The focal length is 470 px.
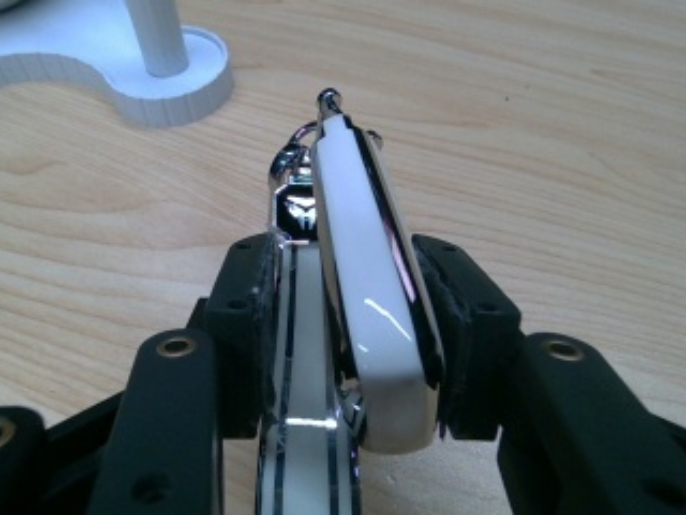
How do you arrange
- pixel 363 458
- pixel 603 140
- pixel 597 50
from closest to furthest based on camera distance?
pixel 363 458 < pixel 603 140 < pixel 597 50

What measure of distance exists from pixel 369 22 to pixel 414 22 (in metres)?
0.025

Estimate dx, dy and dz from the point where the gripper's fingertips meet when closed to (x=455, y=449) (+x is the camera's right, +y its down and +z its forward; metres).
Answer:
(0.033, 0.049, 0.025)

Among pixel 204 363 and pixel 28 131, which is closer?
pixel 204 363

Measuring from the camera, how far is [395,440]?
0.254 ft

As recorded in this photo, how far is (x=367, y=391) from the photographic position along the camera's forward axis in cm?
7.2

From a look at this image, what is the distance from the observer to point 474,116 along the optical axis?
22.0 centimetres

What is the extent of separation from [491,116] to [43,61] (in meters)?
0.217

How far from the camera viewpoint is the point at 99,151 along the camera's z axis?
0.643 ft

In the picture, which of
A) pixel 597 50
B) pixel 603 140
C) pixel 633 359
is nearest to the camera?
pixel 633 359

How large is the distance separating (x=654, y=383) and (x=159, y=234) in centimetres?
17.5

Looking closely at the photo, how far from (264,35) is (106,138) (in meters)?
0.105

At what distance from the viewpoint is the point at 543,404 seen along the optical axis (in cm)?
6.5

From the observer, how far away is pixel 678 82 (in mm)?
241

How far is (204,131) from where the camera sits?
20.6 centimetres

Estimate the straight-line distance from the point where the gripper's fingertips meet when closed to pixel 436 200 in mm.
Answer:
91

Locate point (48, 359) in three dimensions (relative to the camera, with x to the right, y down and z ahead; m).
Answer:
(-0.095, 0.033, 0.143)

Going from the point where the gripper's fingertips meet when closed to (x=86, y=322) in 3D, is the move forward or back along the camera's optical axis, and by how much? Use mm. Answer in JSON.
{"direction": "forward", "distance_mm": 38}

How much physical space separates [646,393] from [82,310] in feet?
0.605

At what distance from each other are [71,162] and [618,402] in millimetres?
208

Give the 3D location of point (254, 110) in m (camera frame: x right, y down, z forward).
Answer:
(-0.042, -0.069, 0.215)

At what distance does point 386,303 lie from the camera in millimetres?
77

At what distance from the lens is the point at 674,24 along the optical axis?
0.271 m

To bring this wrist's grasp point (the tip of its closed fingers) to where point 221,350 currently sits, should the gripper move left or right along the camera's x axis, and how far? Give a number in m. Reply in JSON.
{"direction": "left", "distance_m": 0.019}

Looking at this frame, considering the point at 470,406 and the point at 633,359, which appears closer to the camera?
the point at 470,406

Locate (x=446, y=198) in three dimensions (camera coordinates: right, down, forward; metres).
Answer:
(0.041, -0.024, 0.191)

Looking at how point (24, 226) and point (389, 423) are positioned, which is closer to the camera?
point (389, 423)
